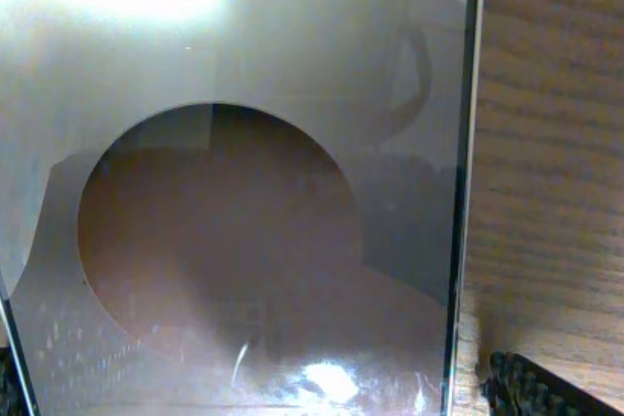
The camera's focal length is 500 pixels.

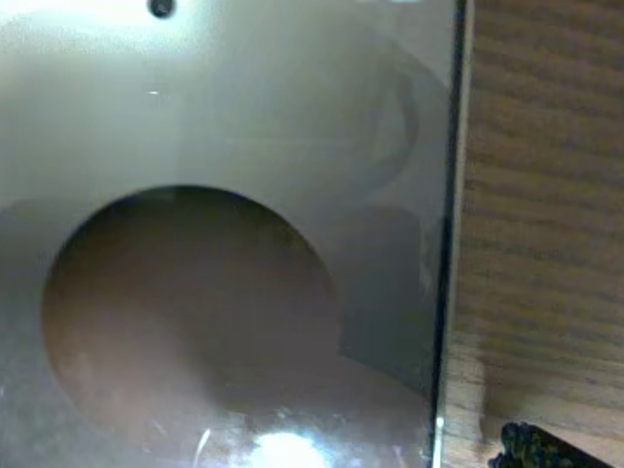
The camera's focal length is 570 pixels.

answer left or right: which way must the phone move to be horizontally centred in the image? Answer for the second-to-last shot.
Right.

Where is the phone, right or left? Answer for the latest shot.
Left.

